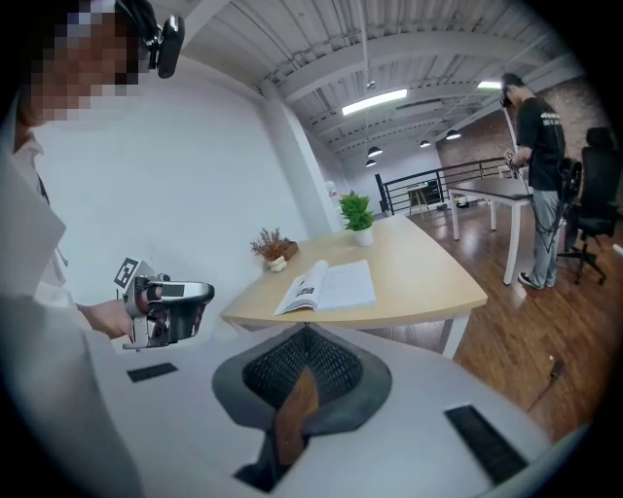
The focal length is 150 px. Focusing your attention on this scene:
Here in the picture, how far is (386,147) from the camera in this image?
4.094 meters

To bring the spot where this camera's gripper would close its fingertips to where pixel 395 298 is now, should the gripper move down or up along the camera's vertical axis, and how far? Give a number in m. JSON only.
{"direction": "down", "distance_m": 0.078}

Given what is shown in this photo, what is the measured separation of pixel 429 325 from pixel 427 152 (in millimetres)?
5957

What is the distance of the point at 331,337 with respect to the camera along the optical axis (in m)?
0.088

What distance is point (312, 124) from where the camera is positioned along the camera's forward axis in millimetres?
3030

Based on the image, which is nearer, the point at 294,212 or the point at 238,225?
the point at 238,225

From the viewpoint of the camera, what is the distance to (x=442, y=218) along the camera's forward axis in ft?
7.746

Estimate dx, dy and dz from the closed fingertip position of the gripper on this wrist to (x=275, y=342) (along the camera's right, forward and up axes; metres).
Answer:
(-0.014, -0.025, -0.004)

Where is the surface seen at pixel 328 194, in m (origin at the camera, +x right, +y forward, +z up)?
(0.290, 2.118, 0.856)

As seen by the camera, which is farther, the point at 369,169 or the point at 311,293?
the point at 369,169

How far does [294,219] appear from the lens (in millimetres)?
1589

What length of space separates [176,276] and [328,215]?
1.667m

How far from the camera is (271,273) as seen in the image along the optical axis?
93.0 centimetres

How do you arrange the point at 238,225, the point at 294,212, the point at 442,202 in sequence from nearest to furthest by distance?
the point at 238,225, the point at 294,212, the point at 442,202

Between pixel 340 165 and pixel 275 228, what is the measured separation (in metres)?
4.717

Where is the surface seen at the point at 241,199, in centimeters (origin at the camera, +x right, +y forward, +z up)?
(-49.1, 98.8, 37.3)

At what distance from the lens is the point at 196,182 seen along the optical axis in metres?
0.682

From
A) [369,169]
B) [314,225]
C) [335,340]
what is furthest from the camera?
[369,169]

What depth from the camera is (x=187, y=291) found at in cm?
18.1

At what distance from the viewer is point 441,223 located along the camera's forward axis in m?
2.191

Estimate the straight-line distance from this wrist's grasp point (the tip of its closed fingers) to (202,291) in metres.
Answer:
0.180

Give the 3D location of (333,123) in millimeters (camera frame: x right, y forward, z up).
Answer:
(593, 2916, 3143)

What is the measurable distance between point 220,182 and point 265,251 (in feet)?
1.856

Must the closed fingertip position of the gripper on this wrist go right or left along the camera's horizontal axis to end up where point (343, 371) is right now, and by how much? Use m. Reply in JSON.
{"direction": "right", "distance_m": 0.027}

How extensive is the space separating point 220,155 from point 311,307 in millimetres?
1160

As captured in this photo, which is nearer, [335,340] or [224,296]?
[335,340]

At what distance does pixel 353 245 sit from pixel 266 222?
739mm
